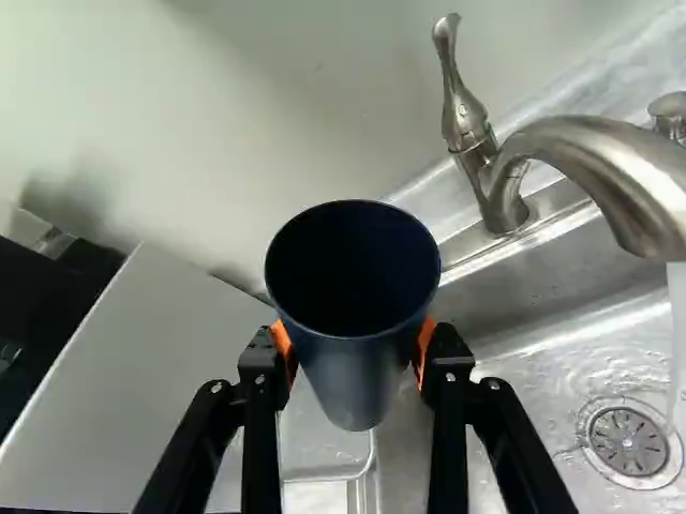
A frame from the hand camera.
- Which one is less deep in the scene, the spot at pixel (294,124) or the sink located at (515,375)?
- the spot at pixel (294,124)
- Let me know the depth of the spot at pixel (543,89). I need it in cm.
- roughly 34.0cm
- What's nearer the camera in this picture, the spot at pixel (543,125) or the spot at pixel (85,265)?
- the spot at pixel (543,125)
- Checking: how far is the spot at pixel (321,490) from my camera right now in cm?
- roughly 34.2cm
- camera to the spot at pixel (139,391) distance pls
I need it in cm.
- roughly 33.2cm
